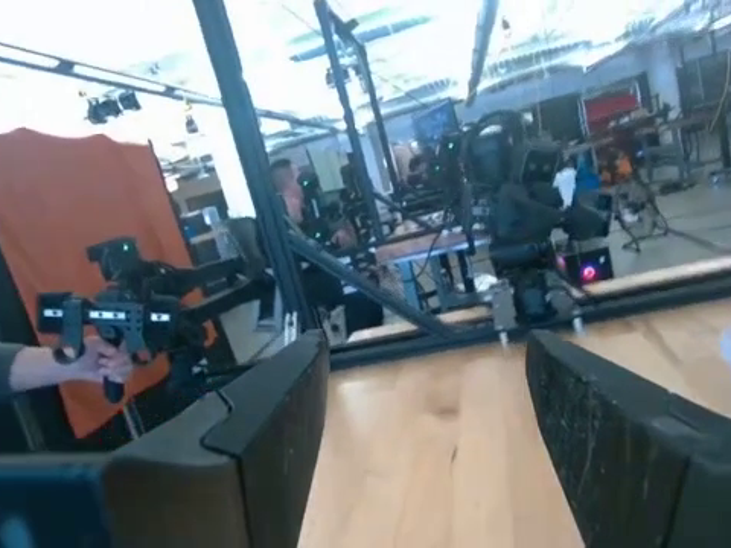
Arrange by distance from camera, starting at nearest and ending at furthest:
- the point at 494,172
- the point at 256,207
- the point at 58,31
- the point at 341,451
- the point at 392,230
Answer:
the point at 341,451 < the point at 494,172 < the point at 256,207 < the point at 392,230 < the point at 58,31

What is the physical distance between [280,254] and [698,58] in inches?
188.31

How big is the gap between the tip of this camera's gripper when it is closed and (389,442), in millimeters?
459

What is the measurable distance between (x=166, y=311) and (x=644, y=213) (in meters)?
4.232

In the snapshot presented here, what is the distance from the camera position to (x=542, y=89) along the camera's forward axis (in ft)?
13.971

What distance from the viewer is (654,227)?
388.5cm

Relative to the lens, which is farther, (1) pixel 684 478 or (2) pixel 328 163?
(2) pixel 328 163

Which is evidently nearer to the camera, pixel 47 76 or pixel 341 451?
pixel 341 451

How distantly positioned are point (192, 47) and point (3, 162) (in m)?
2.136

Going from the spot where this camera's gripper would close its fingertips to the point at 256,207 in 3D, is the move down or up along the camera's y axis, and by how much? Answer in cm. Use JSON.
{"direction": "up", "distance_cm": 12.4}

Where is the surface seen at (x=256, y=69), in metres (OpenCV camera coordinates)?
(-0.855, -1.618, 3.892)

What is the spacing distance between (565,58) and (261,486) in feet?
16.012

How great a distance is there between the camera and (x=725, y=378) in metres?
0.469

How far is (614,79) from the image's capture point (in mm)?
4166

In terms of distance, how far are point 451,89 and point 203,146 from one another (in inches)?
85.79

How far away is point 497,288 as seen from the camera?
73.9 centimetres

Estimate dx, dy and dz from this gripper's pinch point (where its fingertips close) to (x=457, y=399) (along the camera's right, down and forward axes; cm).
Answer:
(9.6, 13.4, 48.2)

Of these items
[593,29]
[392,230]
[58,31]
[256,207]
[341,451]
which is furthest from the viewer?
[593,29]

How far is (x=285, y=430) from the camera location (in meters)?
0.071

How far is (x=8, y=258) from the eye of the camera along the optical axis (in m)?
1.966

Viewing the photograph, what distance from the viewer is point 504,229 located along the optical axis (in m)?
0.565

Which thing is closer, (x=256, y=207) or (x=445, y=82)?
(x=256, y=207)

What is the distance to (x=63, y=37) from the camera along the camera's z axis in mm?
3190

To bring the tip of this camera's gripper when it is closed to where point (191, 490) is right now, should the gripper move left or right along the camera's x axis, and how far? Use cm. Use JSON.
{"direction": "left", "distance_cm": 3.2}

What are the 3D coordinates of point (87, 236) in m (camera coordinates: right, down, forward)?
(-1.327, -0.179, 2.397)

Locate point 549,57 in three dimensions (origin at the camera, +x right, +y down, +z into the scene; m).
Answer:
(1.616, -1.911, 4.200)

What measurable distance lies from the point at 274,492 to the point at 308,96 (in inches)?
161.90
